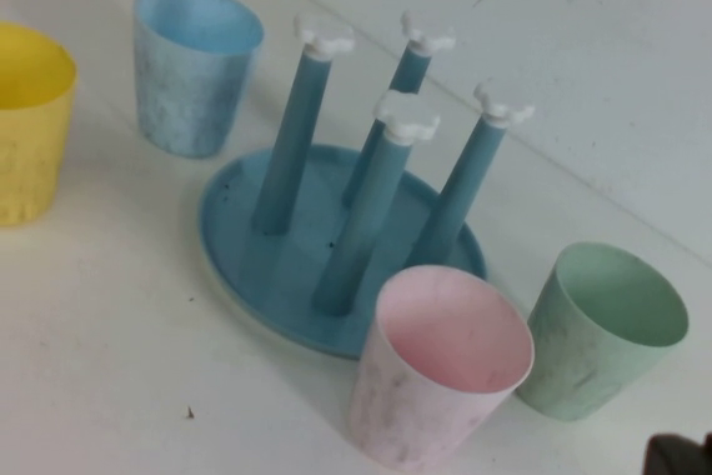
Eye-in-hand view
**Question:** From the point of view of a person staring straight into this camera, is the cup toward their right or left? Return JSON.
**Answer:** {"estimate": "left"}

**Question:** Viewed in portrait after an anticlockwise quarter-turn, does the cup lie toward the top or bottom? Return JSON.
**Answer:** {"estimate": "top"}

